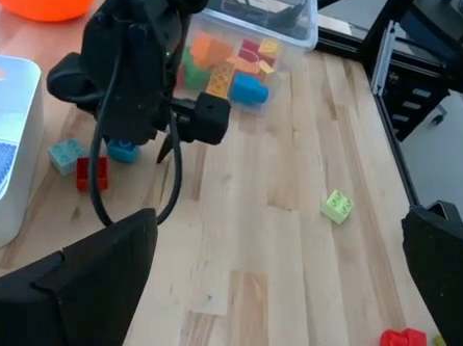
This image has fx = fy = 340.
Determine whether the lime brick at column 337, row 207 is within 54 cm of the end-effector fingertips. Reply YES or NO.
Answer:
YES
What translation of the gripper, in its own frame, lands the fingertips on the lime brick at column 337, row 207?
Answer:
right by 10.9 cm, down by 15.2 cm and forward by 30.0 cm
